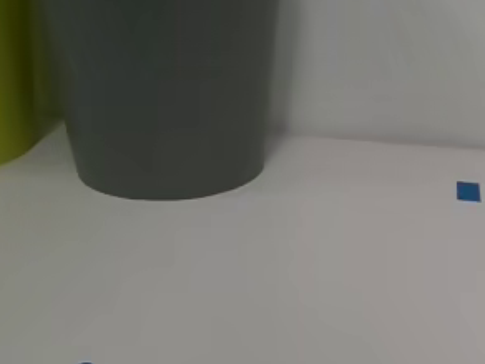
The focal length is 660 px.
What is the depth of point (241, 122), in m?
0.502
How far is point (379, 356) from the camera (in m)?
0.340
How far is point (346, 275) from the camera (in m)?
0.413
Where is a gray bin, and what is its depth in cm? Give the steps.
Pixel: (160, 25)
Edge pixels: (49, 31), (273, 38)
Span in the image = √((273 − 49)² + (38 − 31)²) = 224 px
Real span ≈ 15.8 cm
Depth = focal length × real span ÷ span in the image = 660 × 15.8 ÷ 224 = 46.6 cm
